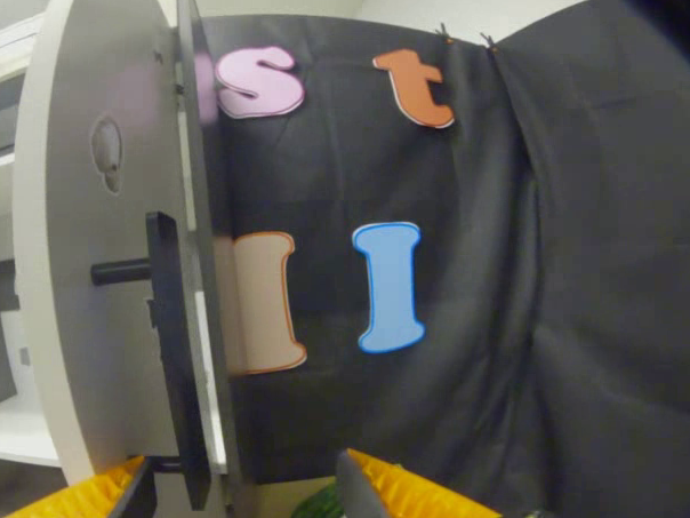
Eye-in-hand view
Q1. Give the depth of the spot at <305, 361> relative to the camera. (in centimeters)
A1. Close to 68.8cm.

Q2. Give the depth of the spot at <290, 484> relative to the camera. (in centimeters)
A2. Close to 69.0cm.

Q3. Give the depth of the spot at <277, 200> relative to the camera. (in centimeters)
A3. Close to 68.7cm.

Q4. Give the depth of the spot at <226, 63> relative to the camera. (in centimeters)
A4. Close to 67.6cm.

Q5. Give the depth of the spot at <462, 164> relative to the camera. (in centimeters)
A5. Close to 75.9cm.

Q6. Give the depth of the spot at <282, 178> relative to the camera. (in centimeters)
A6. Close to 69.1cm.

